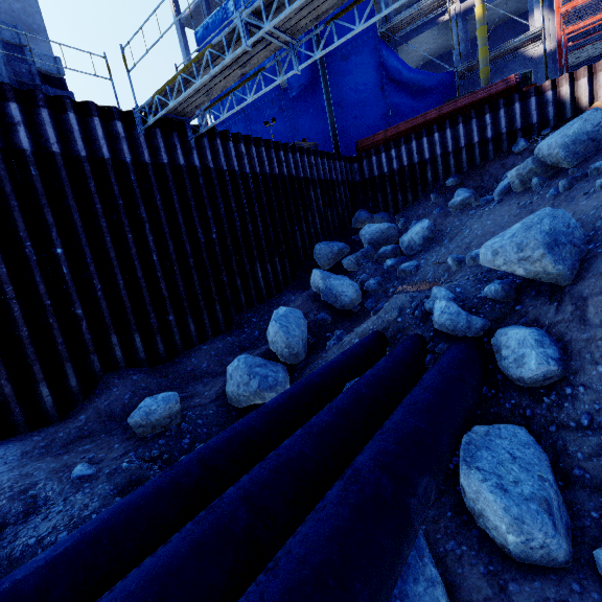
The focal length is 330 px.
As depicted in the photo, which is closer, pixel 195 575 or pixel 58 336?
pixel 195 575

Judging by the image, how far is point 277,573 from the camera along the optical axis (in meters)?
1.83

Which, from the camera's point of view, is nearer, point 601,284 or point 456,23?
point 601,284

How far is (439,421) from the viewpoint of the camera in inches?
122

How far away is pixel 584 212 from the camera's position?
18.9ft

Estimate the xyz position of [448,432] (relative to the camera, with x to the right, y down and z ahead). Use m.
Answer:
(1.41, 1.25, 3.09)

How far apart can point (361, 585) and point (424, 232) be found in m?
11.0

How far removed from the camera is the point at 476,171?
13696 millimetres

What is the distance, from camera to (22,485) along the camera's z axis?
4849mm

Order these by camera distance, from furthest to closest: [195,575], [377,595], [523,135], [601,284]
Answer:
[523,135]
[601,284]
[195,575]
[377,595]

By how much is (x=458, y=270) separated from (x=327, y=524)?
7.23 meters

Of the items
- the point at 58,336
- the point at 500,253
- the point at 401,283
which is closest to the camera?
the point at 500,253

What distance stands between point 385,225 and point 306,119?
632 inches

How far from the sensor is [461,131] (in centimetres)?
1392

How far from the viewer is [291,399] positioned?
4.15 meters

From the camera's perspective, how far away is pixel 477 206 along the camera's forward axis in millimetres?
11655

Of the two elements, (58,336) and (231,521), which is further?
(58,336)

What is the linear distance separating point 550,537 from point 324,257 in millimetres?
11100

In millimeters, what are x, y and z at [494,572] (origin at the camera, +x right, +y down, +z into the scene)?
(1607, 2245, 2642)

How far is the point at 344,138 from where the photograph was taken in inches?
929

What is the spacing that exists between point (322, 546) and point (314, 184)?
14132 millimetres

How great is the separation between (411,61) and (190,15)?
19608 mm

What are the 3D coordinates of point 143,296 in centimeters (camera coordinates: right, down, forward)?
(-390, -10, 848)
